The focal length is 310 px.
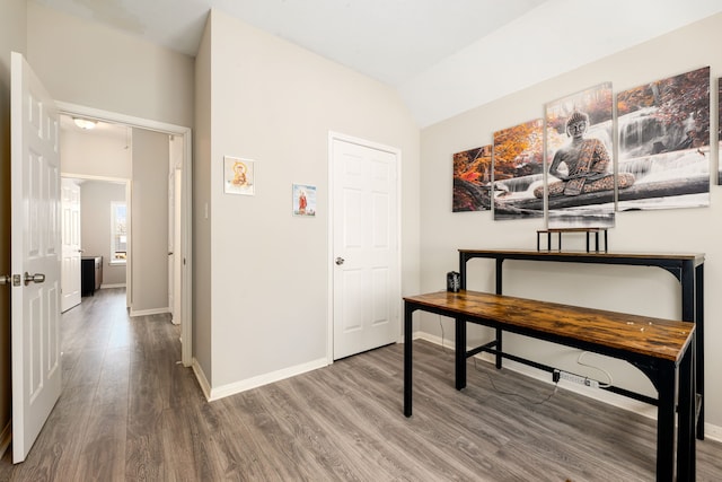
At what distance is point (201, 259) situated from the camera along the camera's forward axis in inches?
101

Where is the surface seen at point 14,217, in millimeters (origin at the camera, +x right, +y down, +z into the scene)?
(-1679, -115, 1501)

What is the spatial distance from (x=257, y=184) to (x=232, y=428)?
1.70 metres

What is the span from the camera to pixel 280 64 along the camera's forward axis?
8.49ft

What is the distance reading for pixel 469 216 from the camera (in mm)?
3102

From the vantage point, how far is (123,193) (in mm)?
7770

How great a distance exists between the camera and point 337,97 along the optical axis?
9.73ft

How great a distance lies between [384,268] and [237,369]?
1.69 m

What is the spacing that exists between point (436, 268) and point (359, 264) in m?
0.91

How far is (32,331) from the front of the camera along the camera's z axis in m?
1.73

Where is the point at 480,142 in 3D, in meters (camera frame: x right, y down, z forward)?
(1.16, -0.95, 3.01)

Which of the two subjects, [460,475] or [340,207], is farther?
[340,207]

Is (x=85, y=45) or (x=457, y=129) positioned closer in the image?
(x=85, y=45)

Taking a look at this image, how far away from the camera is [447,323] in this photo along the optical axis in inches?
132

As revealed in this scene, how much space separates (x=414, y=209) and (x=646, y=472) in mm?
2685

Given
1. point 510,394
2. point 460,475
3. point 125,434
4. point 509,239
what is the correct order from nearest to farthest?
point 460,475 < point 125,434 < point 510,394 < point 509,239

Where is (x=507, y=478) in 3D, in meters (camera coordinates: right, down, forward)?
(0.72, 1.16, 1.52)

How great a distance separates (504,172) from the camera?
9.20 ft

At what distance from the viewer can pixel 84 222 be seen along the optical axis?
7.23 metres

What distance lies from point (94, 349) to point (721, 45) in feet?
18.3

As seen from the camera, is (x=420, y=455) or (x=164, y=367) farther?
(x=164, y=367)

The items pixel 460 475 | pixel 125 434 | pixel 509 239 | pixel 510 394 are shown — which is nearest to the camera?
pixel 460 475

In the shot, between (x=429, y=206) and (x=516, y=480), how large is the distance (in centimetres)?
256
